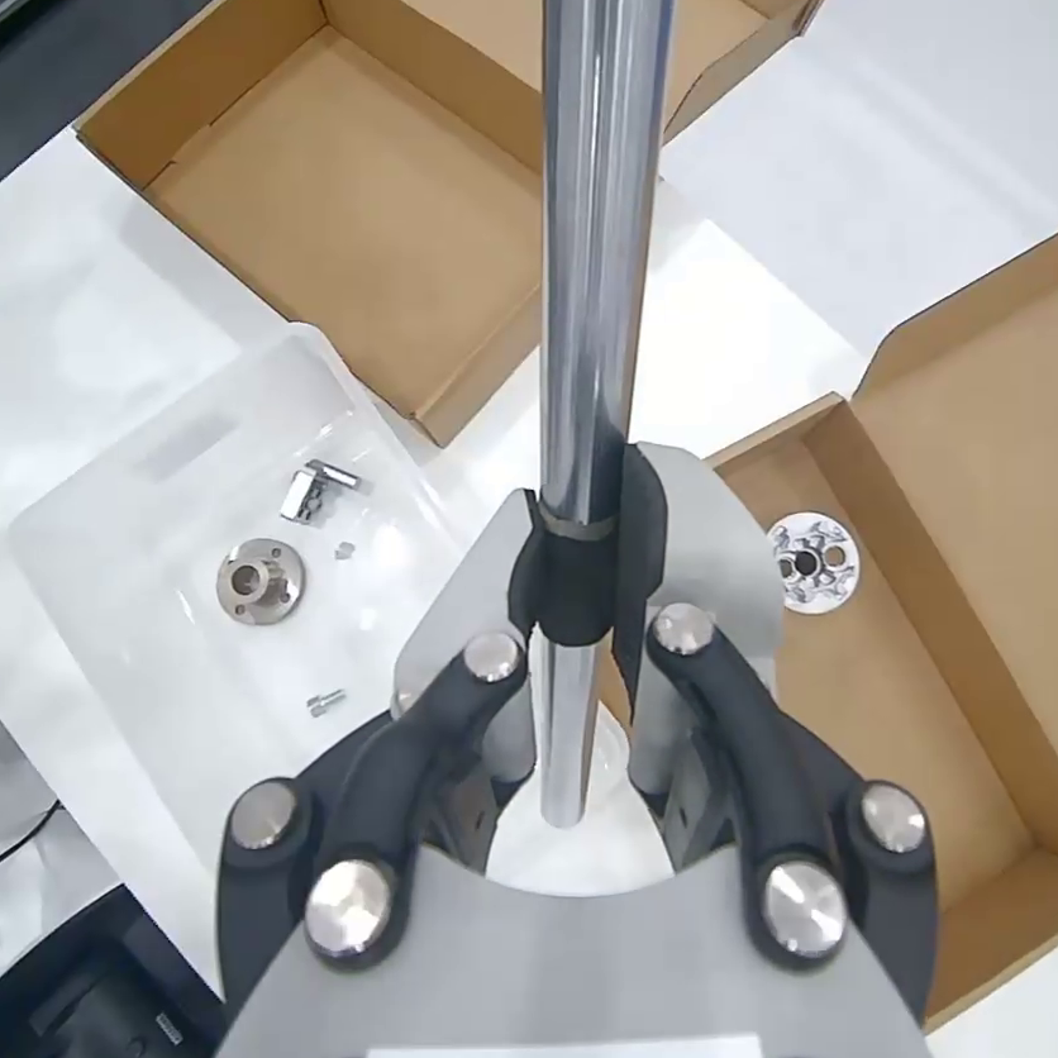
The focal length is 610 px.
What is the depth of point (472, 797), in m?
0.082
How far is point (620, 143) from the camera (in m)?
0.083
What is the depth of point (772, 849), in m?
0.063
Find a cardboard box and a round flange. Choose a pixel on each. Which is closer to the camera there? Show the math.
Cardboard box: pixel (339, 128), depth ~ 46.4 cm
Round flange: pixel (261, 573), depth ~ 37.8 cm
Compare the depths: 37.8 < 46.4
Answer: round flange
